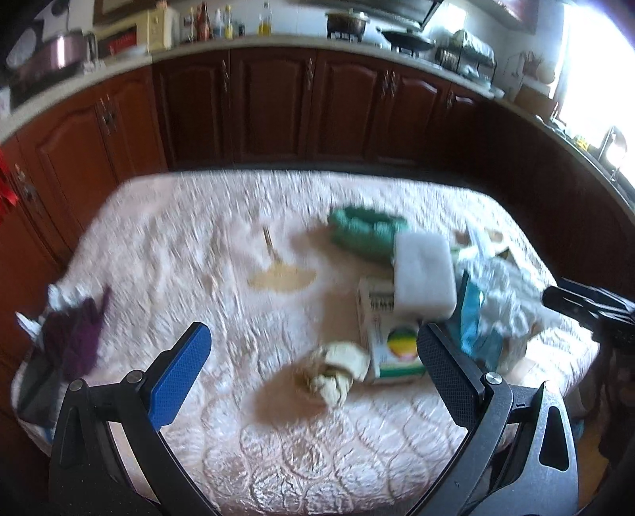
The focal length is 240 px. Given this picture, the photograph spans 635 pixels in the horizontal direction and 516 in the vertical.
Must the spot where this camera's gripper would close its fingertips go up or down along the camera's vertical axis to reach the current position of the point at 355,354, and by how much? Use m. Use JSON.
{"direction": "down", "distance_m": 0.038}

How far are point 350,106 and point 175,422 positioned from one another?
4.497ft

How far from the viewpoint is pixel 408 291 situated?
0.20 metres

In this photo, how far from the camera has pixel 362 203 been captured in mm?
368

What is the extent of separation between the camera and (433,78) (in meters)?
0.97

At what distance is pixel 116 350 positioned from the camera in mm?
175

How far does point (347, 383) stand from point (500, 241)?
0.40 metres

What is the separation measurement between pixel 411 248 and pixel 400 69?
1267 millimetres

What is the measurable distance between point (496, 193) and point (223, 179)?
1.66 metres

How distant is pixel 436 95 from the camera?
41.74 inches

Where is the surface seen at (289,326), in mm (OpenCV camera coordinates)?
(-22, 63, 225)

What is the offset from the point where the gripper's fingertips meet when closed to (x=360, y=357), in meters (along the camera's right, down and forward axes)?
(0.038, 0.042, 0.051)

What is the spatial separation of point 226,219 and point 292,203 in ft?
0.32

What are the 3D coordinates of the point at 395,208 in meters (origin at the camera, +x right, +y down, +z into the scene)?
(0.130, -0.082, 0.370)

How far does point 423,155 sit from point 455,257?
1.45 m

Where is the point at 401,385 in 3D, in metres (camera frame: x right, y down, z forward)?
(0.079, 0.113, 0.190)

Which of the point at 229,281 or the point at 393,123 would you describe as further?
the point at 393,123

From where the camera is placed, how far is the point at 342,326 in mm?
232

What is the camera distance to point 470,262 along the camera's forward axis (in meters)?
0.23

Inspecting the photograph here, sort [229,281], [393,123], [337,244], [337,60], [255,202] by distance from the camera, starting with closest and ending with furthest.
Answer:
[229,281] < [337,244] < [255,202] < [337,60] < [393,123]

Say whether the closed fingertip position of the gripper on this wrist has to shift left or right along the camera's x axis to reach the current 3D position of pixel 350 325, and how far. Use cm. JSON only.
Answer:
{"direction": "right", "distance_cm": 3.6}

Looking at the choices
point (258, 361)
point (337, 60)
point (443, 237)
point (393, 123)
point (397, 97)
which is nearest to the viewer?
point (258, 361)

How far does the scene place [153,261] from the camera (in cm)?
25.0

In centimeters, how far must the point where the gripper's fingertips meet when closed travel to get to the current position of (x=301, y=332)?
9.9

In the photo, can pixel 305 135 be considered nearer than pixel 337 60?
No

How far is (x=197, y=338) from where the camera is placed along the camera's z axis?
0.10 m

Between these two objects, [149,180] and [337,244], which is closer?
[337,244]
